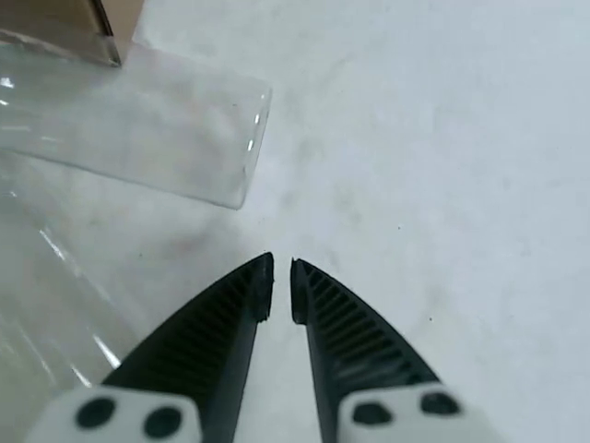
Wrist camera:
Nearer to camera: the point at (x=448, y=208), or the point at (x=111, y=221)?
Should be the point at (x=111, y=221).
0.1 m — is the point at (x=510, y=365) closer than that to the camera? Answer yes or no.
No
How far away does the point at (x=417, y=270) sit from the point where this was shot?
Close to 0.187 m.
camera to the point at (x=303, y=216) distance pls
Close to 0.184 m.
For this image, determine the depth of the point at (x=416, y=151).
Roughly 0.205 m from the viewpoint.
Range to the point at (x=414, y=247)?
Its depth is about 0.190 m.
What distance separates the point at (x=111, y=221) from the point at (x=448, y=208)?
0.151 m
